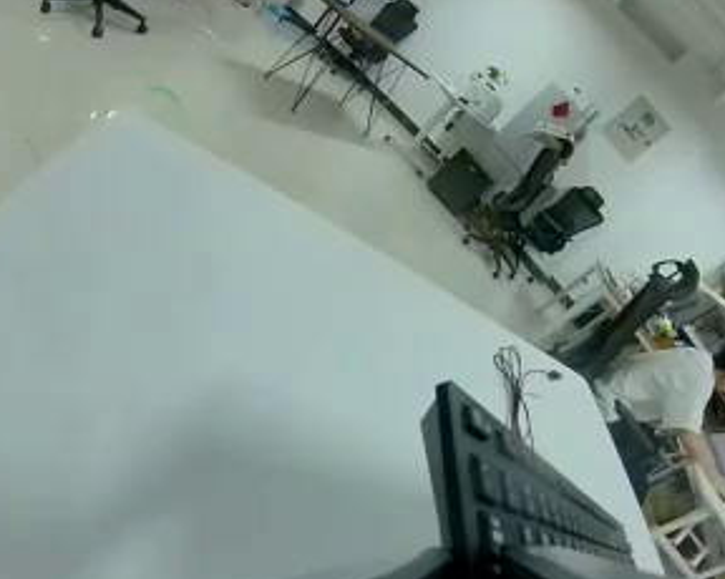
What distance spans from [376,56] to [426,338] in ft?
14.959

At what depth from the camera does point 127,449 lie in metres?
0.184

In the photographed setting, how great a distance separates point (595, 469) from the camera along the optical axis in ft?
1.401

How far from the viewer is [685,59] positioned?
2724mm

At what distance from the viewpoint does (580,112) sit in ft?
10.054

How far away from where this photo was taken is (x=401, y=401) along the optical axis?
0.320 metres

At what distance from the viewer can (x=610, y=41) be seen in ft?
10.131

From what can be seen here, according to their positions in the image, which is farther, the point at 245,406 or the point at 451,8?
the point at 451,8

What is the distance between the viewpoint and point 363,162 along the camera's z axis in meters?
2.824

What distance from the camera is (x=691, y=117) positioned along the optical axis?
110.42 inches

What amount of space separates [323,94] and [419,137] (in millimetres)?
901

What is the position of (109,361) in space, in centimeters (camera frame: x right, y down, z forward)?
(-14.8, 3.6, 21.0)

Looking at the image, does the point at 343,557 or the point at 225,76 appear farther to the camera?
the point at 225,76

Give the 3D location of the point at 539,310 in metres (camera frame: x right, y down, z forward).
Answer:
(1.594, 0.159, 3.207)

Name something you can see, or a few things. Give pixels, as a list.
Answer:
- keyboard (514, 494)

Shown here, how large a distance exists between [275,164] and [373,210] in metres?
0.651

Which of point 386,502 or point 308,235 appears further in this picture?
point 308,235

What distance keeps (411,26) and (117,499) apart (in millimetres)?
4897
